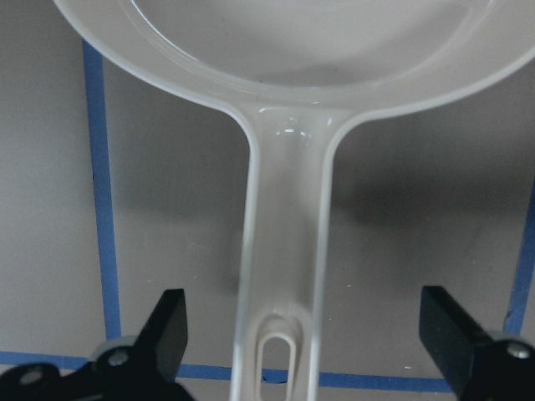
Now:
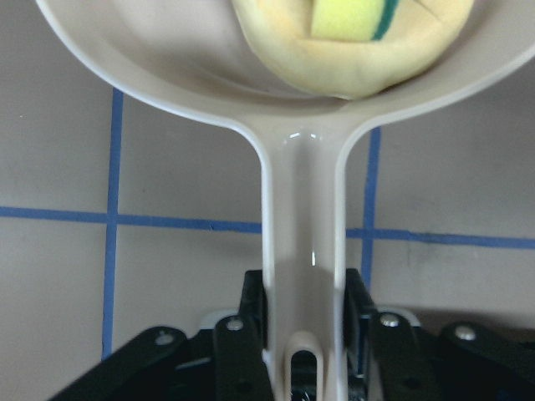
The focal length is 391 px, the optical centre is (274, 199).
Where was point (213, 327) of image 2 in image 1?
on the gripper
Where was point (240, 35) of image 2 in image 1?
out of view
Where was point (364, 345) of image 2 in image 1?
on the gripper
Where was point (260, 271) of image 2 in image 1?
moved
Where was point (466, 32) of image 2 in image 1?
out of view
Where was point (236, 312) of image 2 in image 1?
on the gripper
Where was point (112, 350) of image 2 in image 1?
out of view
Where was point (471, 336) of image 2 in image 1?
on the gripper
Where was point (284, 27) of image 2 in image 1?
out of view
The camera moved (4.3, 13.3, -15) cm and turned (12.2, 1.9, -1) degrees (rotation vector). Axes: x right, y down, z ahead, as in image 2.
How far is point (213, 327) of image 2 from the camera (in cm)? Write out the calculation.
Same point in image 1: it moves with the camera, so can't triangulate
Depth: about 11.2 cm
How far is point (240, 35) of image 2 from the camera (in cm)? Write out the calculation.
Same point in image 1: out of view, so can't triangulate
Depth: about 19.0 cm
